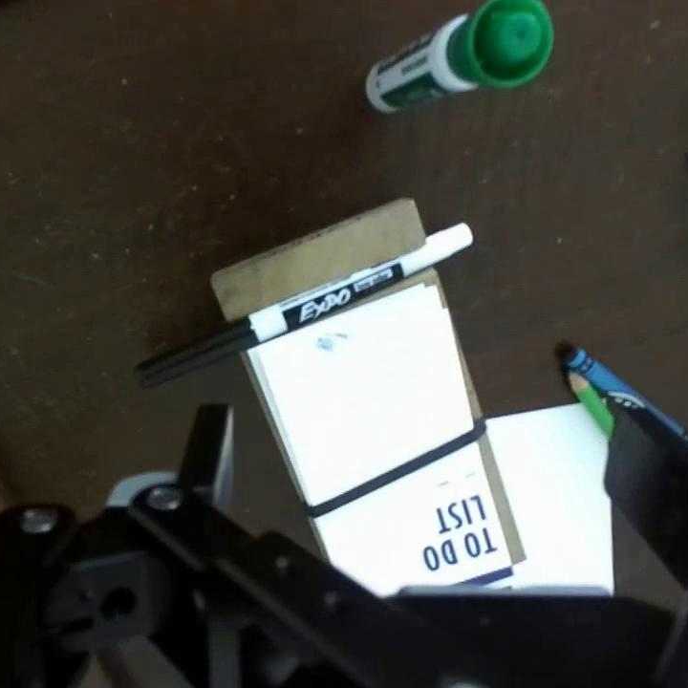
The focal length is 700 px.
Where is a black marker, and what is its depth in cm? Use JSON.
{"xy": [328, 304], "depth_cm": 26.0}
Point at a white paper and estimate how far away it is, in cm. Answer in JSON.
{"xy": [552, 496], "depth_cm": 31.0}
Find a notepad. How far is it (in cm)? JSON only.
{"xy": [372, 393], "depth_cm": 27.0}
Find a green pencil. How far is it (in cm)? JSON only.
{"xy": [591, 400], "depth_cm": 29.5}
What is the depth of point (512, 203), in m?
0.28
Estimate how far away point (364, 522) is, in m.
0.28
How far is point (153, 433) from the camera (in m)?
0.29
